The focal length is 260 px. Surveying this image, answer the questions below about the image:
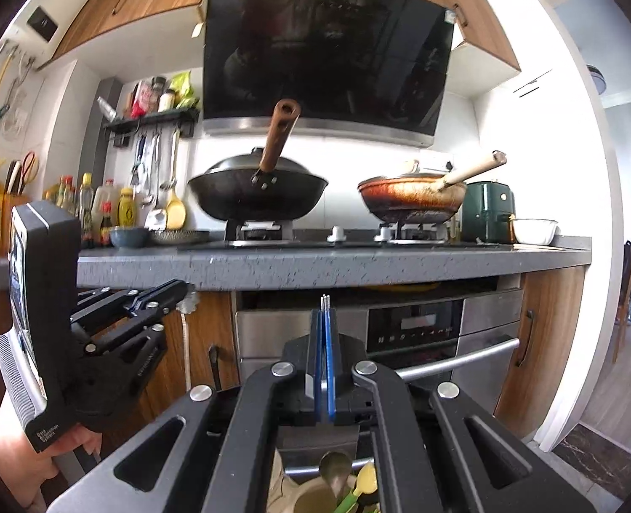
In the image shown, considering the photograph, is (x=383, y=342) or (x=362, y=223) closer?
(x=383, y=342)

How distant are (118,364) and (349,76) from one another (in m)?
0.956

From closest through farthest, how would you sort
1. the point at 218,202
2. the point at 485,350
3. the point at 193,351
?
the point at 193,351
the point at 485,350
the point at 218,202

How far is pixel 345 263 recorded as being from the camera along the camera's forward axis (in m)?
0.346

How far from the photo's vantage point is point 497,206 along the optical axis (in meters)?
0.814

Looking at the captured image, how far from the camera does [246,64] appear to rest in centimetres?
66.5

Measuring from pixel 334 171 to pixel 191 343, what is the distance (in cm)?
78.6

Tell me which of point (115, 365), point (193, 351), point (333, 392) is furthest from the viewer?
point (193, 351)

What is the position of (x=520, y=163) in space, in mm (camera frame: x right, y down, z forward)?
(853, -388, 780)

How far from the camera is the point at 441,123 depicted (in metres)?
0.983

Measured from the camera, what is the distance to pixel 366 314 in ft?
1.273

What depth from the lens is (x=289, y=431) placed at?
0.390 meters

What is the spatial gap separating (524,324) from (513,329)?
4.6cm

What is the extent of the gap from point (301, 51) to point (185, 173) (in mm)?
598

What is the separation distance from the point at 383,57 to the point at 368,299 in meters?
0.824

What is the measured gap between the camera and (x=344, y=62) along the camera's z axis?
2.288ft

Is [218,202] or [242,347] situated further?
[218,202]

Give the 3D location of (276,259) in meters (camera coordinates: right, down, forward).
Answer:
(-0.050, 0.004, 0.333)

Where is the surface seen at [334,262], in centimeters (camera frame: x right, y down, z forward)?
(2.5, 0.8, 34.4)

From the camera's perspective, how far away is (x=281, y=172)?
49.3 cm

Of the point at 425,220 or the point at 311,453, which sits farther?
the point at 425,220

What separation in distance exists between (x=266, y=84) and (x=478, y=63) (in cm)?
86.8

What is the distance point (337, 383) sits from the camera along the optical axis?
7.5cm
